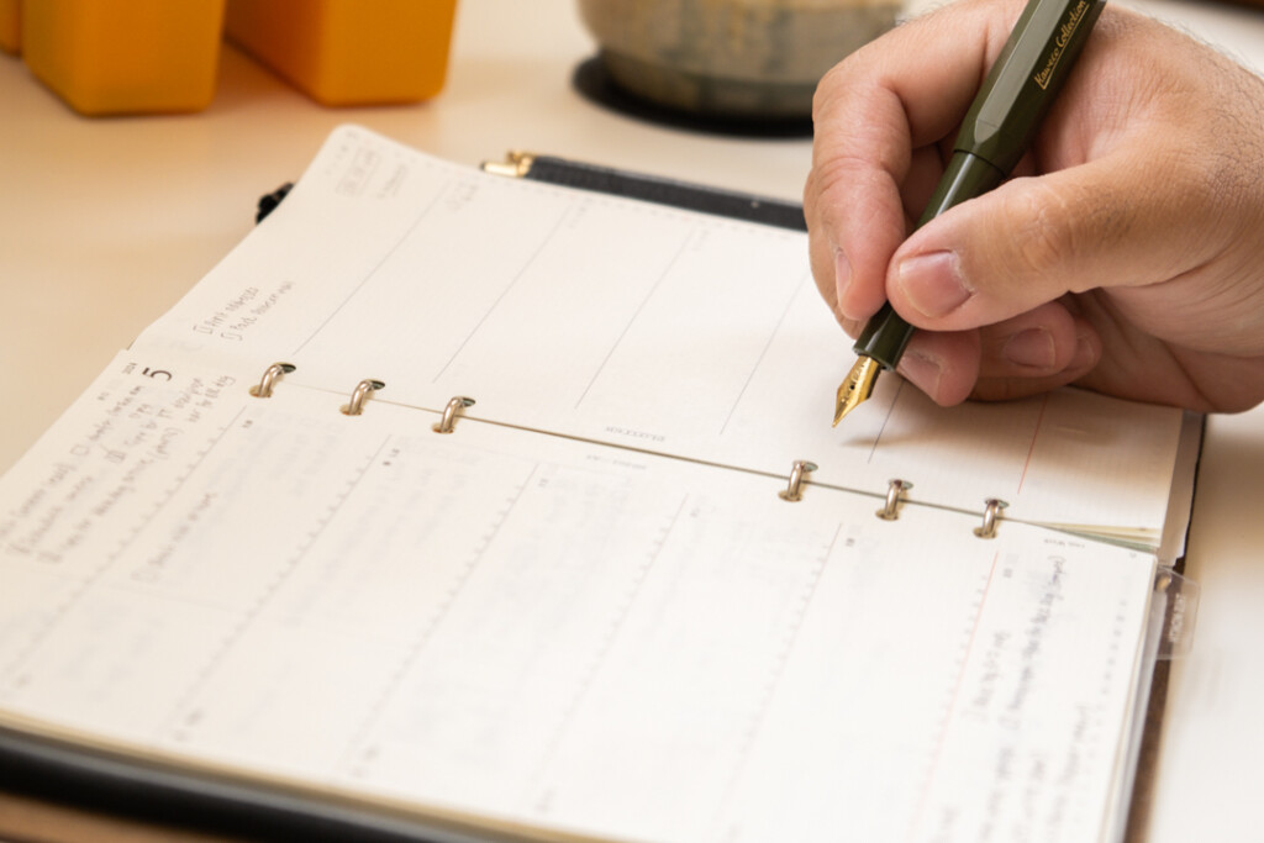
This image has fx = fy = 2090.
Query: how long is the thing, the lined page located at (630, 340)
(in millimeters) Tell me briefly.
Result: Taking its longest dimension, the lined page located at (630, 340) measures about 193 millimeters.
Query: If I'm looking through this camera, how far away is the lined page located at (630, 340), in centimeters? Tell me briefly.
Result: The range from the camera to the lined page located at (630, 340) is 43.0 centimeters.
